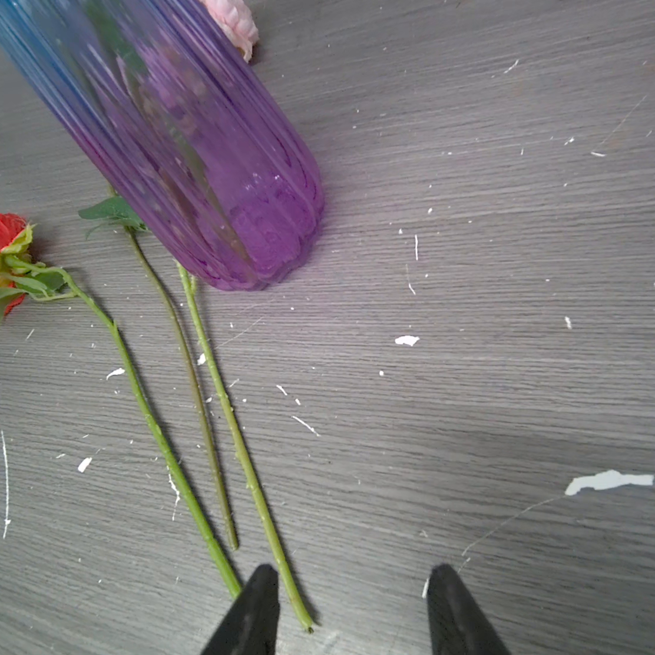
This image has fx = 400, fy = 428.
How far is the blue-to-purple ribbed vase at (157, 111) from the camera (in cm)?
18.1
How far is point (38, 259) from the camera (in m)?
0.364
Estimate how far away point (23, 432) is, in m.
0.297
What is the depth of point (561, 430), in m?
0.183
